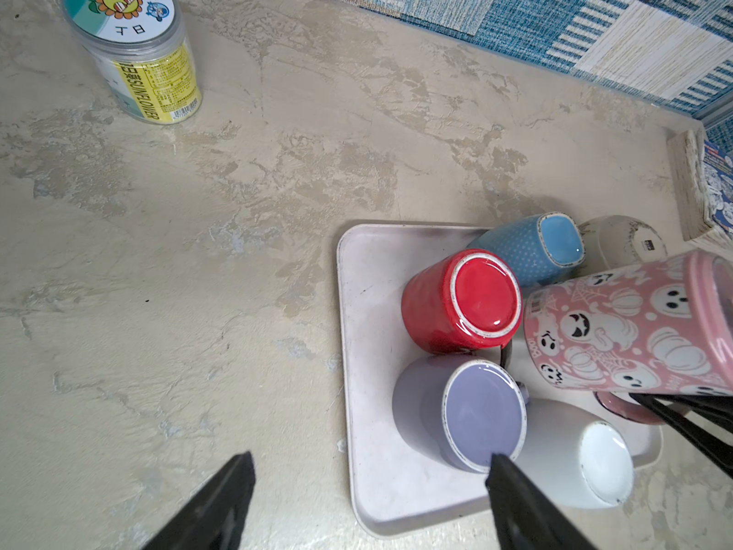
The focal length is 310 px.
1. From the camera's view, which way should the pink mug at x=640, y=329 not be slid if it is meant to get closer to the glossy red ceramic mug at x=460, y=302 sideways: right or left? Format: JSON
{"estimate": "right"}
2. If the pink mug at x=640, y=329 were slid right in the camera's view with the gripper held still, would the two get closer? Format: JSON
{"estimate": "no"}
